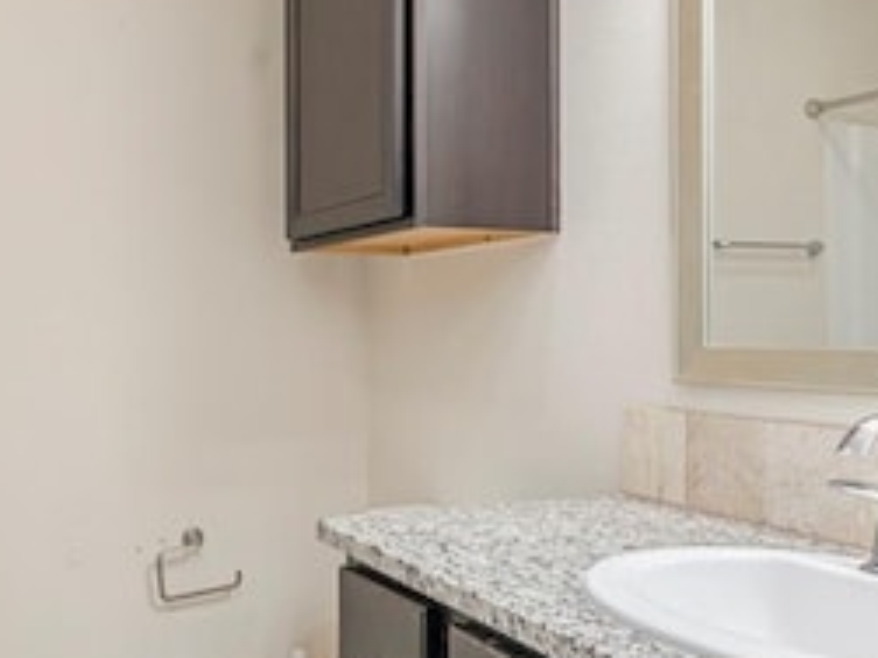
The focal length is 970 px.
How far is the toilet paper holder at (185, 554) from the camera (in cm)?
237.1
